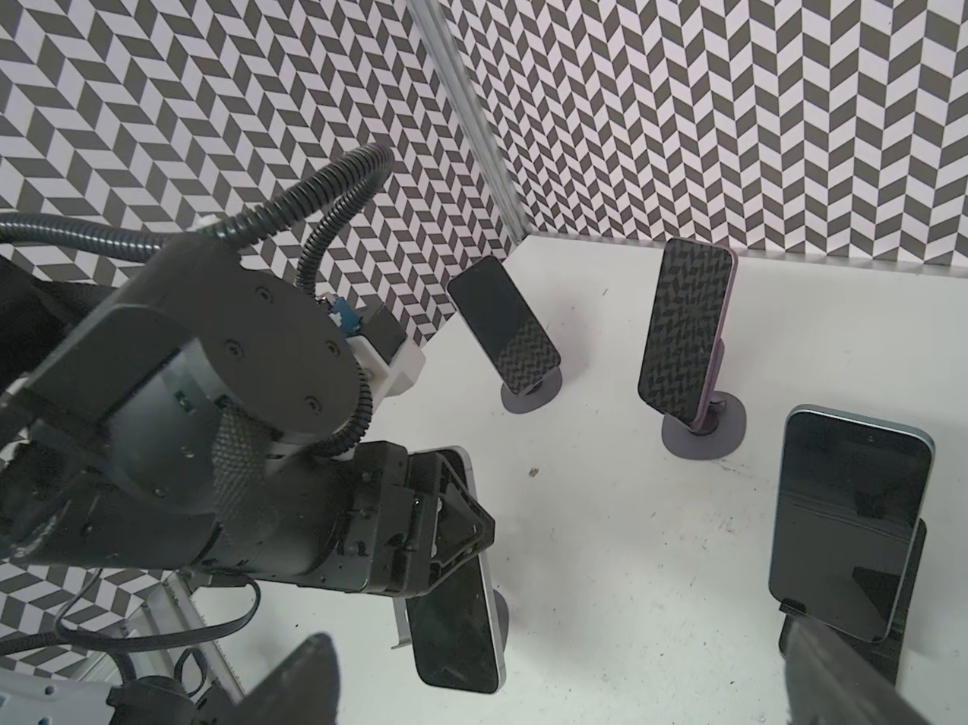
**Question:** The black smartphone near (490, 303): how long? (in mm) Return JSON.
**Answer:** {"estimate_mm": 147}

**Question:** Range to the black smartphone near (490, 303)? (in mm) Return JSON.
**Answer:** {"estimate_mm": 581}

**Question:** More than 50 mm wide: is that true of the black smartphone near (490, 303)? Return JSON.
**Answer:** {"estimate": true}

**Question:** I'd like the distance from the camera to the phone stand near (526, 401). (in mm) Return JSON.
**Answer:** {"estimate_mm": 636}

